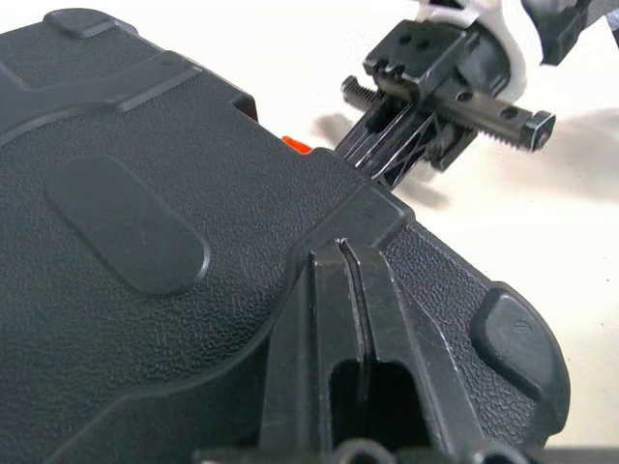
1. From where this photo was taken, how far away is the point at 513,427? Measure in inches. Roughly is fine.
4 in
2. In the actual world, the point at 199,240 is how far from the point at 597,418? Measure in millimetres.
148 mm
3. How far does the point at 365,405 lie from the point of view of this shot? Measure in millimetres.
63 mm
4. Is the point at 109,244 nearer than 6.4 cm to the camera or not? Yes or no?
no
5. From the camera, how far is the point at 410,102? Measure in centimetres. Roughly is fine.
16 cm
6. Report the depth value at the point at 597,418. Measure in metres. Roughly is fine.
0.13 m
